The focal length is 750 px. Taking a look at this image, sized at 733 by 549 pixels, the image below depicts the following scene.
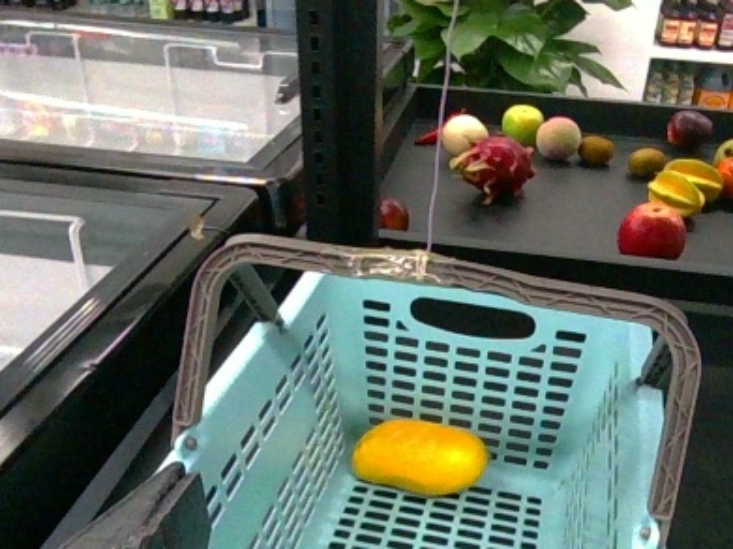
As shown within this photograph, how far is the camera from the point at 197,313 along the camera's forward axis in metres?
0.47

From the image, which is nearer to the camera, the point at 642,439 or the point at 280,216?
the point at 642,439

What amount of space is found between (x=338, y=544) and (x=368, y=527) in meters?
0.04

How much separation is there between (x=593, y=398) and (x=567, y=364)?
0.04m

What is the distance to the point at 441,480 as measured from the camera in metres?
0.65

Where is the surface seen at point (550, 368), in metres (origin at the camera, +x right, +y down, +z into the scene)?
(0.158, 0.080, 0.629)

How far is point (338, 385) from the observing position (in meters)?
0.68

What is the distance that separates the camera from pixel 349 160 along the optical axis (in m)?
0.84

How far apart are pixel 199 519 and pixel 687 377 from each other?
1.170 ft

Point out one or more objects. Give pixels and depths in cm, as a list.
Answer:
- mango [420, 456]: 65.8 cm

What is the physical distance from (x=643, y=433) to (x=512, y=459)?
24.8 centimetres

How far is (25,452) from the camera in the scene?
1.737 feet

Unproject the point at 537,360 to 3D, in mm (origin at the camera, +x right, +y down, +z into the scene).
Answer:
(148, 75, 637)

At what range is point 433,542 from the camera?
0.62 m

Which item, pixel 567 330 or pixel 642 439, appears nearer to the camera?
pixel 642 439

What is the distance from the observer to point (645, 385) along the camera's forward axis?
0.50 m

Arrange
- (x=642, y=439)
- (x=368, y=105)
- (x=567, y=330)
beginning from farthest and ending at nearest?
(x=368, y=105) > (x=567, y=330) > (x=642, y=439)

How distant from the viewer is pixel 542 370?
632mm
